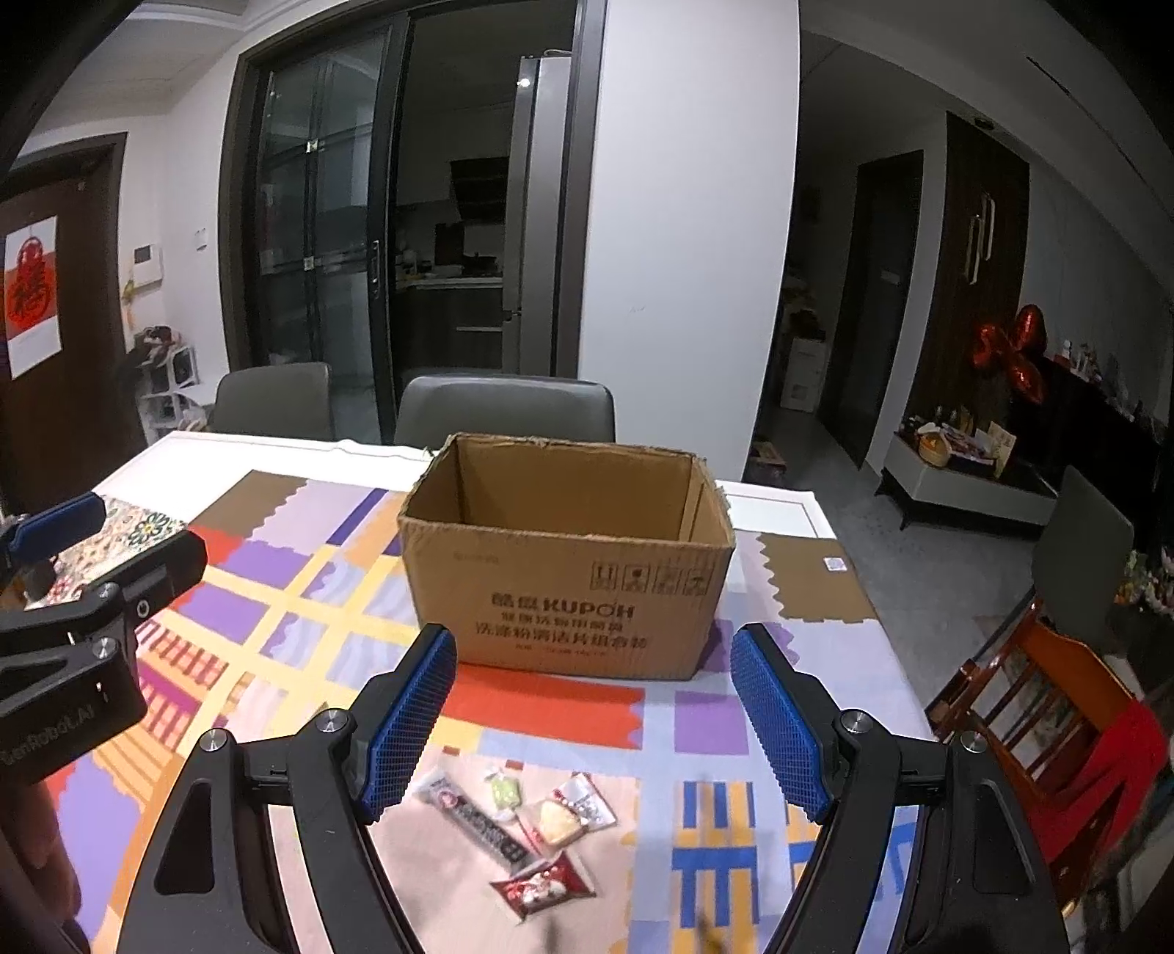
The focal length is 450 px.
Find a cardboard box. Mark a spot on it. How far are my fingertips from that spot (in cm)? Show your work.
Where the fingertips would meet: pixel (597, 630), depth ~ 12.9 cm
Cardboard box: pixel (569, 558), depth ~ 29.7 cm
Ahead = object depth - fingertip depth = 29.7 - 12.9 = 16.8 cm
Right of the fingertips ~ -1.7 cm
Down from the fingertips ~ -0.2 cm
Total distance = sqrt(ahead**2 + right**2 + down**2) = sqrt(16.8**2 + (-1.7)**2 + (-0.2)**2) = 16.9 cm
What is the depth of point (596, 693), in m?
0.361
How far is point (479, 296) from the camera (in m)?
3.129
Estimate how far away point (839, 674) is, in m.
0.378
